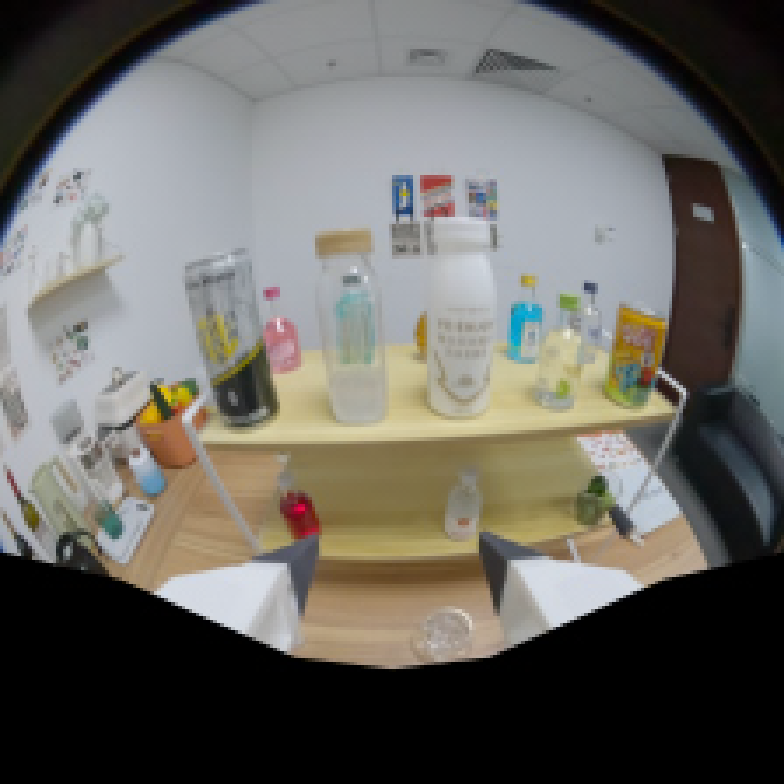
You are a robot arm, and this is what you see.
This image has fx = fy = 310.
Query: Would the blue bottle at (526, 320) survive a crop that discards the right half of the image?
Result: no
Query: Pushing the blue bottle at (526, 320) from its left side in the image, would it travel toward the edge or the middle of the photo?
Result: the edge
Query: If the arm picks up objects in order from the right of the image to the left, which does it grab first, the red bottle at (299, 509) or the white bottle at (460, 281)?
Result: the white bottle
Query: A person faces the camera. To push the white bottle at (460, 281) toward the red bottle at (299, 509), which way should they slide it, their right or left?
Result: right
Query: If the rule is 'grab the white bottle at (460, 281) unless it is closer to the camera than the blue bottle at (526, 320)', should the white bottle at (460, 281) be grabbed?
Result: no
